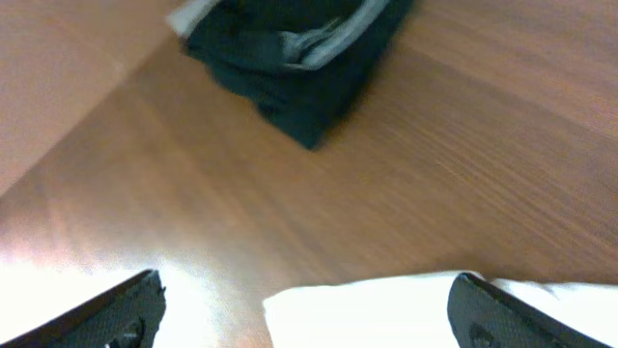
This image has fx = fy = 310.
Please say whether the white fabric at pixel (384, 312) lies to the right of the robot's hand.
yes

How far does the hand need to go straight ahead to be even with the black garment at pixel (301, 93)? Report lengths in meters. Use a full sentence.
Ignoring sideways offset, the black garment at pixel (301, 93) is ahead of the fingertips along the approach axis by 0.294 meters.

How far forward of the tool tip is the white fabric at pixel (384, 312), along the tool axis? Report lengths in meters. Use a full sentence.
Measured along the approach axis, the fingertips are short of the white fabric at pixel (384, 312) by 0.117 meters.

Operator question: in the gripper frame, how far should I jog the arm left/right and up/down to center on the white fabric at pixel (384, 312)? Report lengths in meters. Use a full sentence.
To line the gripper up with the white fabric at pixel (384, 312) in its own frame, it should move 0.065 meters to the right and 0.143 meters down.

